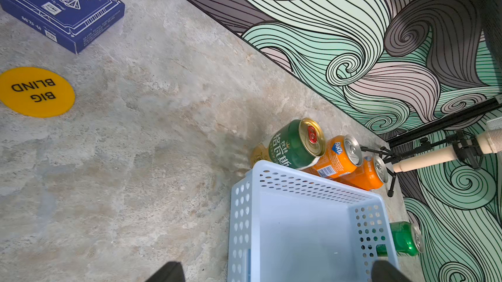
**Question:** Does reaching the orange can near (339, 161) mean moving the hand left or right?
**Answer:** Right, as far as I can tell.

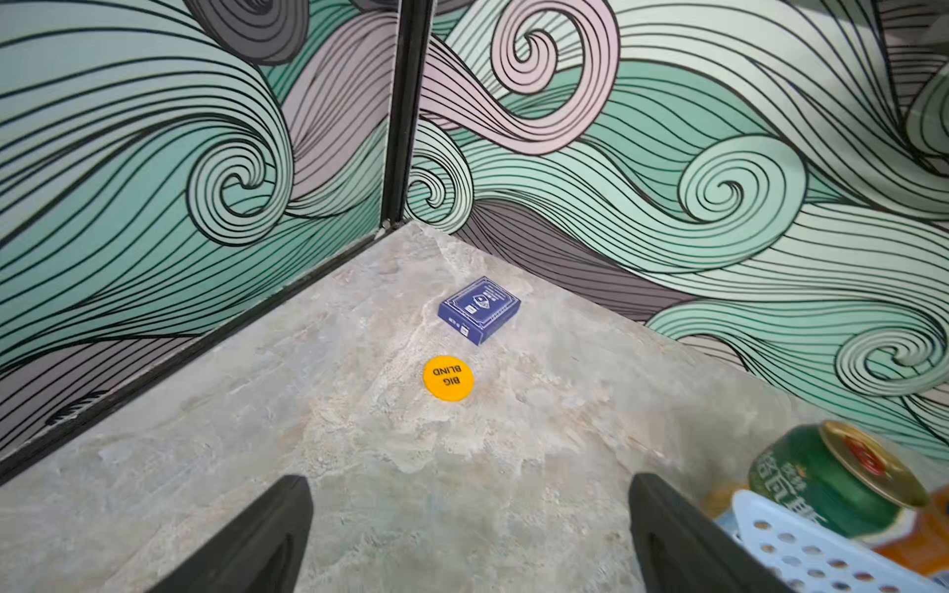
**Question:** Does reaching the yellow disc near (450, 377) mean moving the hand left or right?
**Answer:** Left, as far as I can tell.

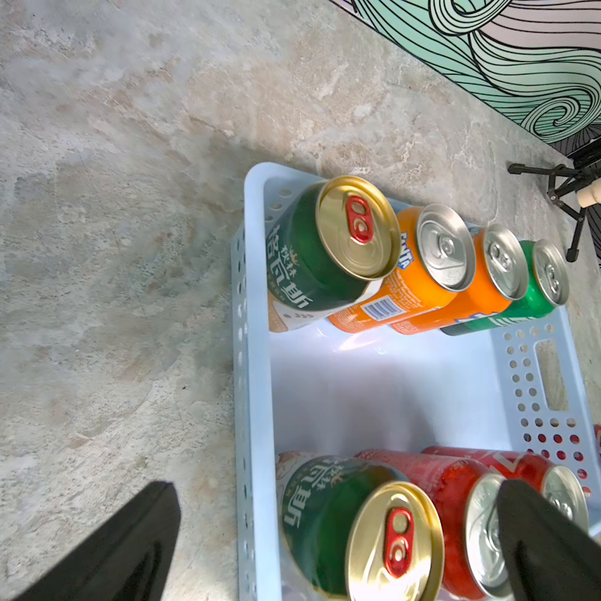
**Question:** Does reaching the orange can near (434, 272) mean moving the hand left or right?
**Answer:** Right, as far as I can tell.

